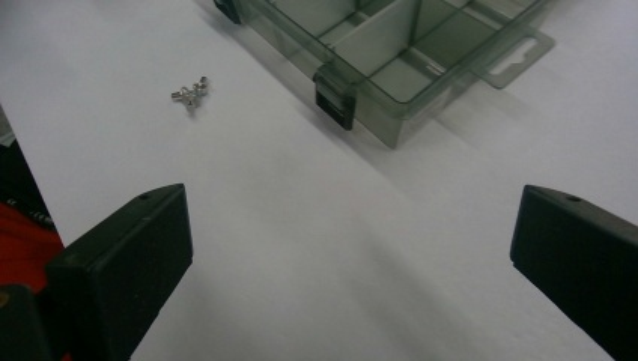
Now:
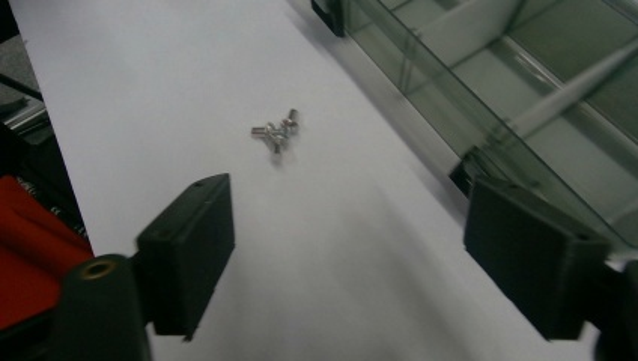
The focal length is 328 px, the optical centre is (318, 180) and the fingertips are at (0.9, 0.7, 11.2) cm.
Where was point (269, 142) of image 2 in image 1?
[185, 101]
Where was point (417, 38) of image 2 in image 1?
[273, 5]
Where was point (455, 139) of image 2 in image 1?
[309, 70]
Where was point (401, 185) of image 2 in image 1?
[285, 118]
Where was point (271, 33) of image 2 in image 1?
[187, 29]
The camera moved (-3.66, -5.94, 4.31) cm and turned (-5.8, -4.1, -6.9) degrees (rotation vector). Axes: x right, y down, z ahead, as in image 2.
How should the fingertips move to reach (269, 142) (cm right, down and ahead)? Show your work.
Same point in image 1: (185, 101)
Lens distortion: small
With the camera's turn undone = (185, 101) rotated by (5.8, 4.1, 6.9) degrees = (220, 53)
Disparity in y = 53 - 142 = -89 px
Pixels from centre = 53 - 180 = -127 px
Depth = (focal length * move down - pixels from centre * move ahead) / disparity = (328 * (-5.94) - (-127) * 4.31) / (-89) = (-1948.32 - (-547.37)) / (-89) = -1400.95 / (-89) = 15.7 cm
Right of the camera = (x - centre x) * depth / focal length = (269 - 318) * 15.7 / 328 = -2.3 cm
Down from the camera = (y - centre y) * depth / focal length = (142 - 180) * 15.7 / 328 = -1.8 cm
Offset = (right, down, depth) - fingertips = (-2.3, -1.8, 15.7) - (0.9, 0.7, 11.2) = (-3.2, -2.5, 4.5) cm
Between the fingers? no
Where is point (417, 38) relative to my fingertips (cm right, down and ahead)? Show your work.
Same point in image 1: (273, 5)
Lens distortion: small
With the camera's turn undone = (273, 5) rotated by (5.8, 4.1, 6.9) degrees = (319, -42)
Disparity in x = 319 - 417 = -98 px
Pixels from centre = 319 - 318 = 1 px
Depth = (focal length * move right - pixels from centre * move ahead) / disparity = (328 * (-3.66) - 1 * 4.31) / (-98) = (-1200.48 - 4.31) / (-98) = -1204.79 / (-98) = 12.3 cm
Right of the camera = (x - centre x) * depth / focal length = (417 - 318) * 12.3 / 328 = 3.7 cm
Down from the camera = (y - centre y) * depth / focal length = (38 - 180) * 12.3 / 328 = -5.3 cm
Offset = (right, down, depth) - fingertips = (3.7, -5.3, 12.3) - (0.9, 0.7, 11.2) = (2.8, -6.0, 1.1) cm
Between the fingers? no
